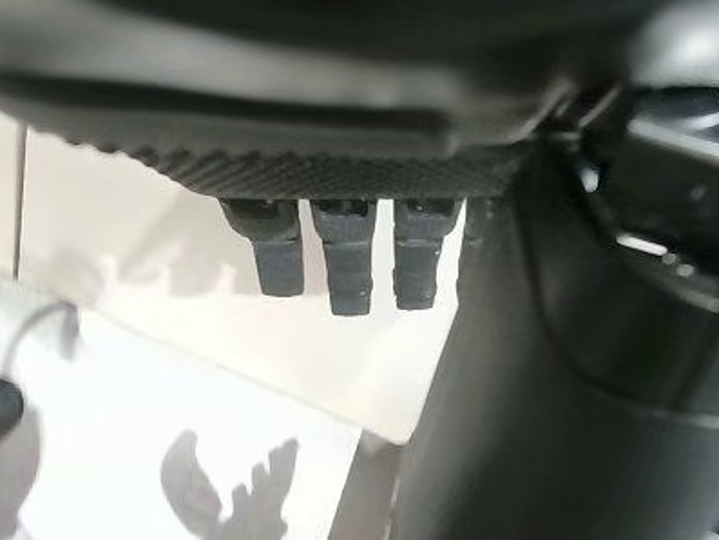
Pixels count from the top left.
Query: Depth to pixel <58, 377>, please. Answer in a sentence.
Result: The range from the camera to pixel <58, 377> is 604 millimeters.
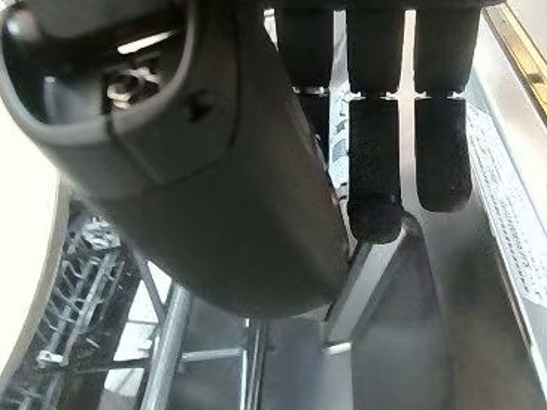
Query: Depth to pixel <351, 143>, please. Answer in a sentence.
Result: The range from the camera to pixel <351, 143> is 131 millimeters.
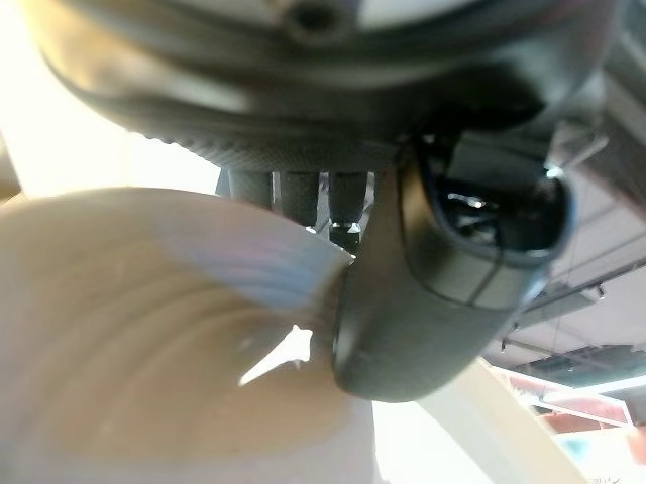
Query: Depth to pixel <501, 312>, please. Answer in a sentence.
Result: The range from the camera to pixel <501, 312> is 57 millimeters.
